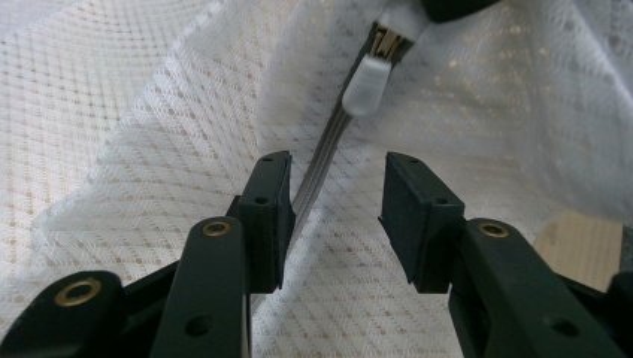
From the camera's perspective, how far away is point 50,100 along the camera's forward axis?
15.6 cm

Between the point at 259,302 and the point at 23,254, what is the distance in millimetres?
89

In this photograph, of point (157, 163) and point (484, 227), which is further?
point (157, 163)

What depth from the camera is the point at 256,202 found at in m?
0.074

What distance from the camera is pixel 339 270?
0.131m

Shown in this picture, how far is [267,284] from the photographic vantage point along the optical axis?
7.6 cm

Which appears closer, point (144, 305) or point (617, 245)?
point (144, 305)

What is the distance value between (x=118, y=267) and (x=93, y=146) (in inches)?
2.42

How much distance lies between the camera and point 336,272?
13.1 cm

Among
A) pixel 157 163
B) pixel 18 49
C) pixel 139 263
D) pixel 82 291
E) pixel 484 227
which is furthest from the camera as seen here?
pixel 18 49

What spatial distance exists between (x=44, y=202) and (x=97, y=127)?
1.59 inches

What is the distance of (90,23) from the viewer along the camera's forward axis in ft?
0.613

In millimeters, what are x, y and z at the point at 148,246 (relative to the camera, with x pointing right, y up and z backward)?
(-66, -27, -127)

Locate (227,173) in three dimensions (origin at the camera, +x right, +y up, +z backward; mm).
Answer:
(-41, 3, -149)

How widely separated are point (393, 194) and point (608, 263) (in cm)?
13.0

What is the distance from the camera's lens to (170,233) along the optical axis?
0.132 m

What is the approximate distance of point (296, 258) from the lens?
131mm

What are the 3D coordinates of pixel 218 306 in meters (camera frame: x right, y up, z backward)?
(-0.014, -0.019, -0.048)

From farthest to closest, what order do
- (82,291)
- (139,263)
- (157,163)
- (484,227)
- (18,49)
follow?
(18,49)
(157,163)
(139,263)
(484,227)
(82,291)

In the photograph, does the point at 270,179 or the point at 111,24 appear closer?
the point at 270,179

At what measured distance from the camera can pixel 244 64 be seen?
0.159 meters

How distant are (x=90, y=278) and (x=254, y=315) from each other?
0.071 metres

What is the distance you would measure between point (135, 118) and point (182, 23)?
0.081 metres
